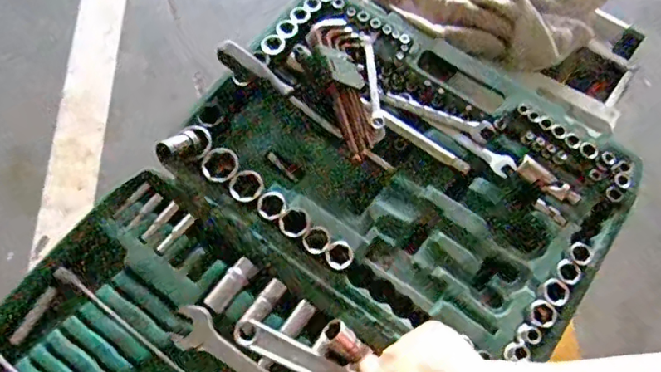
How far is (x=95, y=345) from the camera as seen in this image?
0.502 m

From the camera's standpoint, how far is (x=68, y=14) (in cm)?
181.9

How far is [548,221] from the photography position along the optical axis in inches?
20.97

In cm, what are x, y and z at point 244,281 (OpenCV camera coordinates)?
(-8.5, 9.4, 52.2)

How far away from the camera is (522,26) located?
617 millimetres

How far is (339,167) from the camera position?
22.17 inches

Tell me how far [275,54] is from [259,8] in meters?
1.025

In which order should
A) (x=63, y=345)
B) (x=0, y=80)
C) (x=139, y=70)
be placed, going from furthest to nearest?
1. (x=0, y=80)
2. (x=139, y=70)
3. (x=63, y=345)

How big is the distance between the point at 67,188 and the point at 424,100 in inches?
45.11

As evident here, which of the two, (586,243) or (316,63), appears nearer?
(586,243)

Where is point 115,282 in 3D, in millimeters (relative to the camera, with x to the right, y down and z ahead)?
(-211, 96, 524)

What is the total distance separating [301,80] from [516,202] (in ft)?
0.870

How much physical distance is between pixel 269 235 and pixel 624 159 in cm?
37.2

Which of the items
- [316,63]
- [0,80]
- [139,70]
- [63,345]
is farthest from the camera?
[0,80]

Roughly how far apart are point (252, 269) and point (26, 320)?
0.219 metres

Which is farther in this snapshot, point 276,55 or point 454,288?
point 276,55

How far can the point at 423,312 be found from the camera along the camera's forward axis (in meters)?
0.513

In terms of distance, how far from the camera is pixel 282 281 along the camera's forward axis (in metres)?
0.522

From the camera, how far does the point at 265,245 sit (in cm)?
52.6

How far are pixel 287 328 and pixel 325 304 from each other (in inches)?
1.69

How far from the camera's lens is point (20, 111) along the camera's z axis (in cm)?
173.9

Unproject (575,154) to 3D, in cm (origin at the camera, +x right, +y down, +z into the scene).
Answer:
(25.7, -3.3, 54.7)

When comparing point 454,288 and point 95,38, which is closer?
point 454,288
